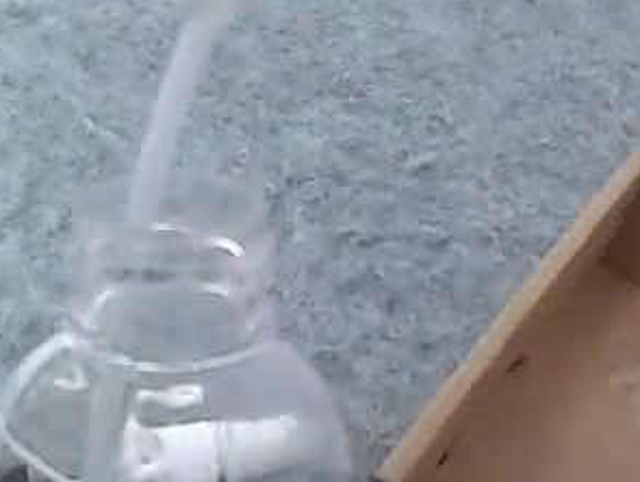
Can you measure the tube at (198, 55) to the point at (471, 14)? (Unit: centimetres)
11.2 cm
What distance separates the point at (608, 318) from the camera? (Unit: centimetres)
29.8 cm
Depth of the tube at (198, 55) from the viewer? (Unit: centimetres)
34.4 cm
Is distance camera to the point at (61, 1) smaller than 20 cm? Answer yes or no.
no
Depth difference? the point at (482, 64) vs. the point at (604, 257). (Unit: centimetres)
6.2 cm
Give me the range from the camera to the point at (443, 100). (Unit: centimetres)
35.2 cm
